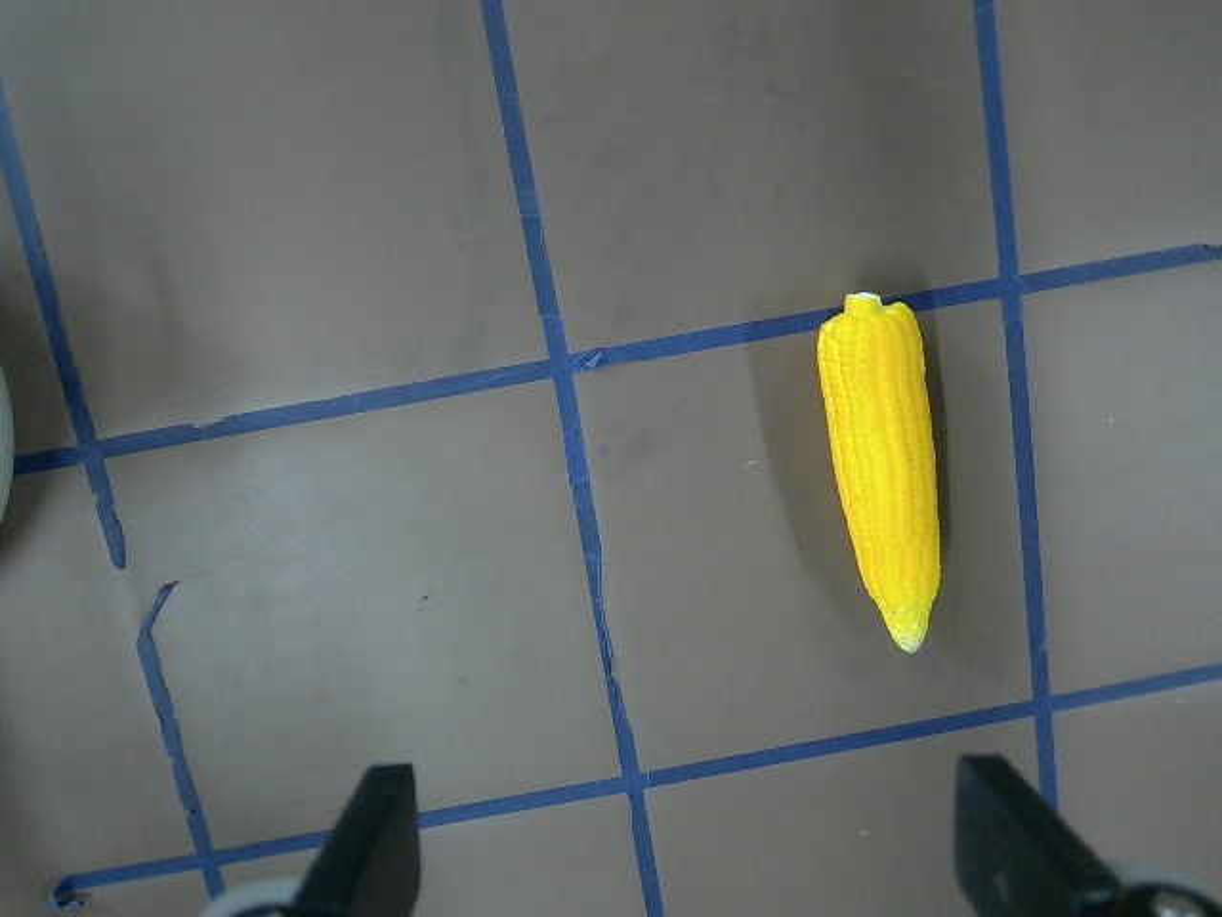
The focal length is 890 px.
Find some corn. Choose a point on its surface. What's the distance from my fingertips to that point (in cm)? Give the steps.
Where the fingertips would meet: at (681, 780), depth ≈ 16.0 cm
Corn: at (871, 362), depth ≈ 42.3 cm
Forward = object depth - fingertip depth = 42.3 - 16.0 = 26.3 cm
Right of the fingertips ≈ 11.1 cm
Down from the fingertips ≈ -10.5 cm
Distance = √(forward² + right² + down²) = √(26.3² + 11.1² + (-10.5)²) = 30.4 cm
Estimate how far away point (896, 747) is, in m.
0.516
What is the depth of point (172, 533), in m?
0.469
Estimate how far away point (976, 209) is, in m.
0.456
